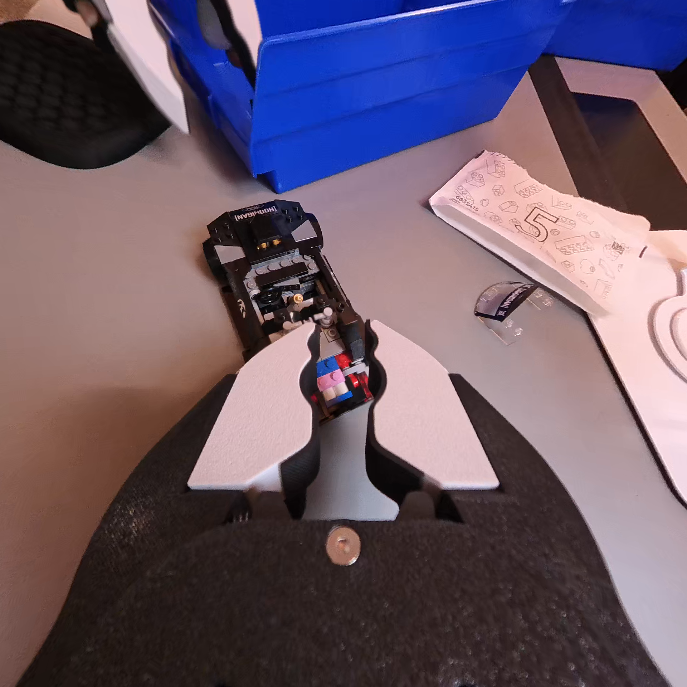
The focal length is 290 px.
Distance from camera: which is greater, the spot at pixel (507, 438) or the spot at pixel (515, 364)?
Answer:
Probably the spot at pixel (515, 364).
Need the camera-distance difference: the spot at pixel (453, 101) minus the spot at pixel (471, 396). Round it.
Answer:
Close to 17 cm.
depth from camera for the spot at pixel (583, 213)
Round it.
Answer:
Estimated at 26 cm.
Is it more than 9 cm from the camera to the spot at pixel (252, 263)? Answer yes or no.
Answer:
Yes.
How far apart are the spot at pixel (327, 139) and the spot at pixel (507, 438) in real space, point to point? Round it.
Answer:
I'd say 24 cm.
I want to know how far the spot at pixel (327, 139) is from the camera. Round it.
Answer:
I'd say 22 cm.
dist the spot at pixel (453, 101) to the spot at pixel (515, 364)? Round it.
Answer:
23 cm or so.
